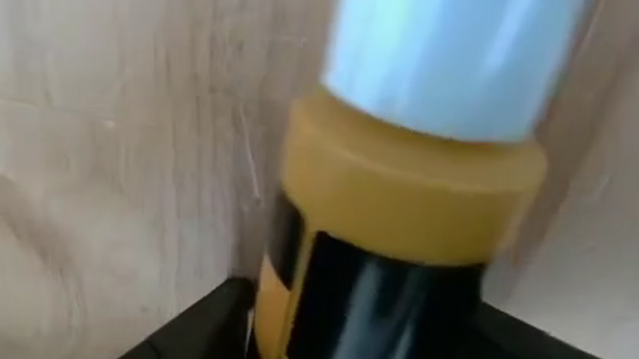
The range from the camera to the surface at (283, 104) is 8.9 cm.
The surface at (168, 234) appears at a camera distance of 10.4 cm.
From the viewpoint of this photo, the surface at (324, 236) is 6.6 cm away.
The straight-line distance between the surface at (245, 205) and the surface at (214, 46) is 3.2 cm.
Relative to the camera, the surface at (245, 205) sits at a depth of 9.9 cm.
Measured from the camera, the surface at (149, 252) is 10.7 cm away.
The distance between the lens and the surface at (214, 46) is 8.4 cm.
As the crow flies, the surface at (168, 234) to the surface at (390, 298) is 5.7 cm.
